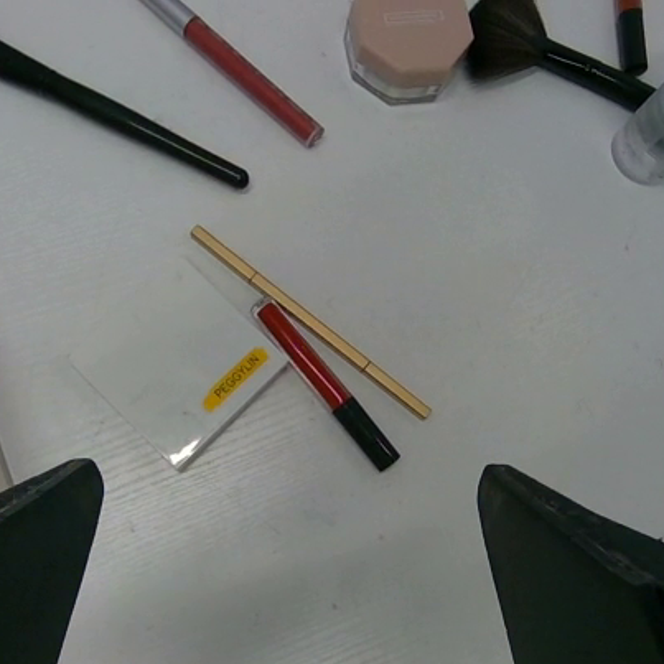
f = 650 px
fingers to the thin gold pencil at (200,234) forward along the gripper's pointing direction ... 0.190 m
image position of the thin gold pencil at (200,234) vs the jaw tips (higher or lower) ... higher
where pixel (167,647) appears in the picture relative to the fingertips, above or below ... below
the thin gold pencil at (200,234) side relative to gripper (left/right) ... left
